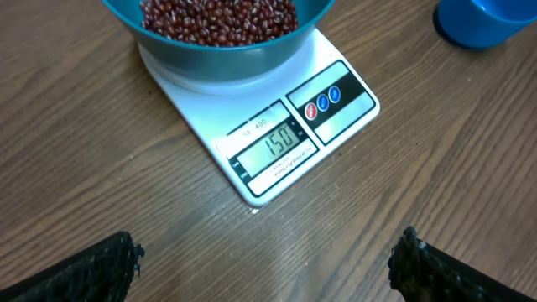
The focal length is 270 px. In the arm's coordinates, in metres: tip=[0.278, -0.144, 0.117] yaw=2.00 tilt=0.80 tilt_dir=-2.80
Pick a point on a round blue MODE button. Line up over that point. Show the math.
Round blue MODE button: at (334, 93)
Going straight down, the gripper lands at: (254, 248)
Gap right in the image ~ 0.068 m
Gap up in the image ~ 0.131 m
Image right, in the arm's axes = (cos(yaw), sin(yaw)) = (cos(2.00), sin(2.00)) = (-0.416, 0.909)
Image up, in the arm's axes = (-sin(yaw), cos(yaw)) = (-0.909, -0.416)
Move = gap right * image right + gap up * image up = 0.068 * (-0.416, 0.909) + 0.131 * (-0.909, -0.416) = (-0.147, 0.007) m
Target = tip + move = (0.278, -0.144) + (-0.147, 0.007) = (0.131, -0.137) m
Distance to move = sqrt((-0.147)**2 + 0.007**2) = 0.147 m
Lined up before the move (within 0.02 m)? 0.147 >= 0.02, so no
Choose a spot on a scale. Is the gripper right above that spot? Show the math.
Scale: at (271, 121)
Going straight down, the gripper lands at: (254, 248)
Gap right in the image ~ 0.012 m
Gap up in the image ~ 0.100 m
Image right, in the arm's axes = (cos(yaw), sin(yaw)) = (cos(2.00), sin(2.00)) = (-0.416, 0.909)
Image up, in the arm's axes = (-sin(yaw), cos(yaw)) = (-0.909, -0.416)
Move = gap right * image right + gap up * image up = 0.012 * (-0.416, 0.909) + 0.100 * (-0.909, -0.416) = (-0.096, -0.031) m
Target = tip + move = (0.278, -0.144) + (-0.096, -0.031) = (0.182, -0.175) m
Distance to move = sqrt((-0.096)**2 + (-0.031)**2) = 0.101 m
Lined up (within 0.02 m)? 0.101 >= 0.02, so no
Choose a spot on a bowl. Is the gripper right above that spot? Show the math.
Bowl: at (205, 63)
Going straight down, the gripper lands at: (254, 248)
Gap right in the image ~ -0.035 m
Gap up in the image ~ 0.106 m
Image right, in the arm's axes = (cos(yaw), sin(yaw)) = (cos(2.00), sin(2.00)) = (-0.416, 0.909)
Image up, in the arm's axes = (-sin(yaw), cos(yaw)) = (-0.909, -0.416)
Move = gap right * image right + gap up * image up = -0.035 * (-0.416, 0.909) + 0.106 * (-0.909, -0.416) = (-0.082, -0.076) m
Target = tip + move = (0.278, -0.144) + (-0.082, -0.076) = (0.196, -0.220) m
Distance to move = sqrt((-0.082)**2 + (-0.076)**2) = 0.112 m
Lined up (within 0.02 m)? 0.112 >= 0.02, so no
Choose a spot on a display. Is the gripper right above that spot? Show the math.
Display: at (278, 142)
Going straight down, the gripper lands at: (254, 248)
Gap right in the image ~ 0.018 m
Gap up in the image ~ 0.082 m
Image right, in the arm's axes = (cos(yaw), sin(yaw)) = (cos(2.00), sin(2.00)) = (-0.416, 0.909)
Image up, in the arm's axes = (-sin(yaw), cos(yaw)) = (-0.909, -0.416)
Move = gap right * image right + gap up * image up = 0.018 * (-0.416, 0.909) + 0.082 * (-0.909, -0.416) = (-0.082, -0.018) m
Target = tip + move = (0.278, -0.144) + (-0.082, -0.018) = (0.196, -0.162) m
Distance to move = sqrt((-0.082)**2 + (-0.018)**2) = 0.084 m
Lined up (within 0.02 m)? 0.084 >= 0.02, so no
